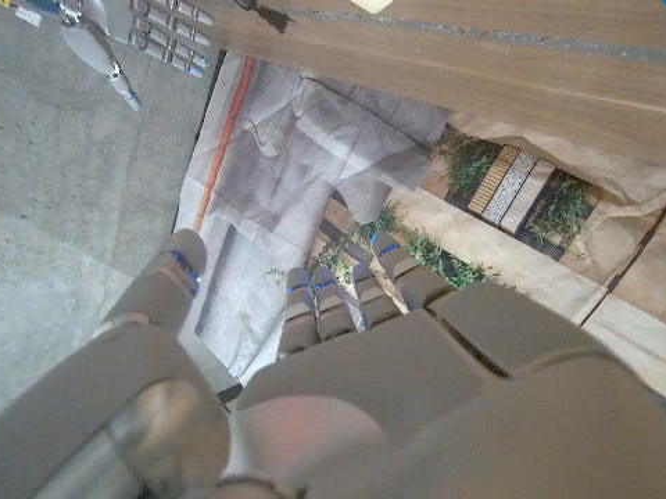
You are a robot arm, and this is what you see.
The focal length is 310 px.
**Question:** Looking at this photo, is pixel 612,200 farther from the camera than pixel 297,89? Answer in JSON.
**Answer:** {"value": false}

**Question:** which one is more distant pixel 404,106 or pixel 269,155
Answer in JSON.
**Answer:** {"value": "pixel 269,155"}

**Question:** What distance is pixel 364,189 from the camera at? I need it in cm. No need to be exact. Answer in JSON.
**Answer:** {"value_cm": 72}

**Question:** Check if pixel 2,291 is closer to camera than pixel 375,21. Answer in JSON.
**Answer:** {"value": false}

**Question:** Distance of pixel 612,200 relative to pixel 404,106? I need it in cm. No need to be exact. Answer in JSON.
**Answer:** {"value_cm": 40}

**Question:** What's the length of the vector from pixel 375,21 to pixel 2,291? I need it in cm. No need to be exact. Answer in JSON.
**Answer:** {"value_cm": 111}

